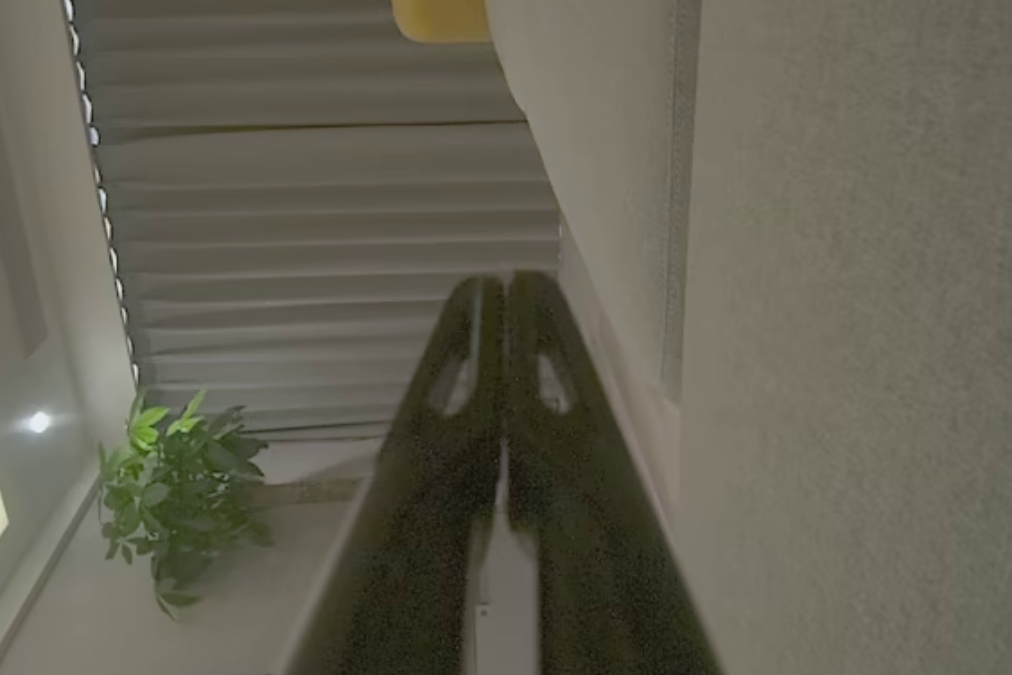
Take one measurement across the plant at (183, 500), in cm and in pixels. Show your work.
Real size ≈ 76.2 cm
Edges: (180, 410), (188, 605)
Apparent size = √((188 − 180)² + (605 − 410)²) = 195 px
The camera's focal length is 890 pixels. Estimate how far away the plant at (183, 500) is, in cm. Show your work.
Distance from the camera = focal length × real size ÷ apparent size = 890 × 76.2 ÷ 195 = 347.8 cm
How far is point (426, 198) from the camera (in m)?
4.041
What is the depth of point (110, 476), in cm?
359.0
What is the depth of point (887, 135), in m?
0.224
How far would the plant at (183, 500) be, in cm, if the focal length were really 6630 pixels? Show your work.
Distance from the camera = focal length × real size ÷ apparent size = 6630 × 76.2 ÷ 195 = 2590.8 cm
